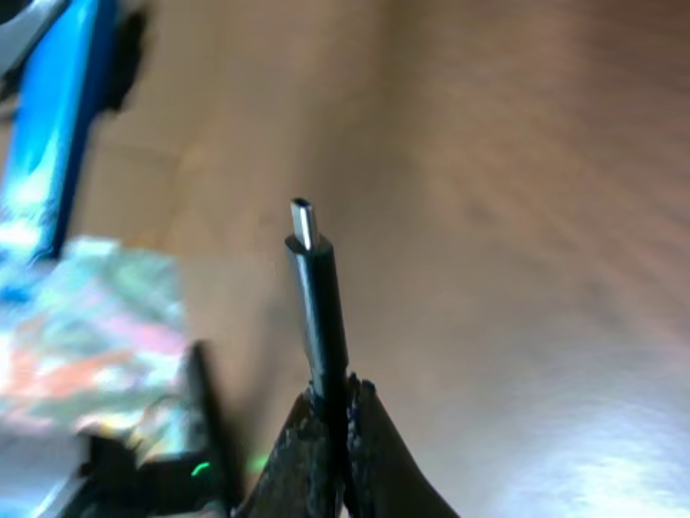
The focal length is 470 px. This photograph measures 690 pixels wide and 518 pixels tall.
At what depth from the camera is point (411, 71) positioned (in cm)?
33.5

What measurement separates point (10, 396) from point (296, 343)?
0.956 metres

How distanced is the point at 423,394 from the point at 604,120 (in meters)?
0.176

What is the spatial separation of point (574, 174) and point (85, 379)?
1161mm

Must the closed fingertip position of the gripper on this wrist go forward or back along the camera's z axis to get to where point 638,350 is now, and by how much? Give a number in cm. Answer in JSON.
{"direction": "forward", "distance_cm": 9.5}

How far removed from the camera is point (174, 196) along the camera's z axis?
905 millimetres

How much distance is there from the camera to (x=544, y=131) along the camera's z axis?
9.39 inches

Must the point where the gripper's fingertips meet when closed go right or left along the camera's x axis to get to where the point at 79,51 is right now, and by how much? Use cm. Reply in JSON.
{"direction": "left", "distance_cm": 8.6}

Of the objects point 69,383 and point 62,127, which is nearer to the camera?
point 62,127

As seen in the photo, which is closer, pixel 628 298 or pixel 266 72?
pixel 628 298

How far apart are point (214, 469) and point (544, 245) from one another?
0.428 m

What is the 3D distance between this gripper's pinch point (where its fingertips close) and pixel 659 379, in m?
0.152

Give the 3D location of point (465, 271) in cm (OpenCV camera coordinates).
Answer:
(6.8, 0.7, 27.1)

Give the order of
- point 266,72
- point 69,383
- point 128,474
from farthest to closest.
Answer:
1. point 69,383
2. point 266,72
3. point 128,474

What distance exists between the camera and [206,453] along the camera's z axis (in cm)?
51.6

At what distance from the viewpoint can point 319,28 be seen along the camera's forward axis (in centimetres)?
47.5

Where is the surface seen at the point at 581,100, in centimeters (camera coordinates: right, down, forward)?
(11.1, -7.5, 22.3)

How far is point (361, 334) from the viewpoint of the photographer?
13.71 inches

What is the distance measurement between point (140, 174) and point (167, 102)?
147 mm

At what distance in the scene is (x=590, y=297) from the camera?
0.208 metres

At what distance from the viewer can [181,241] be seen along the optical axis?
2.807 feet

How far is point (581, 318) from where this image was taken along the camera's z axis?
210mm

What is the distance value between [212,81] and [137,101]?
0.134 metres

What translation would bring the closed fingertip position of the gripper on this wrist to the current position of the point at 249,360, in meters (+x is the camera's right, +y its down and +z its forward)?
(-0.104, 0.080, 0.428)

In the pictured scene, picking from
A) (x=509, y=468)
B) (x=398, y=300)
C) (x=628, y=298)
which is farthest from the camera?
(x=398, y=300)

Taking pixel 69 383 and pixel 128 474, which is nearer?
pixel 128 474

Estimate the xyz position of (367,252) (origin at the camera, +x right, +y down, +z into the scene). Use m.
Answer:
(0.016, -0.005, 0.354)
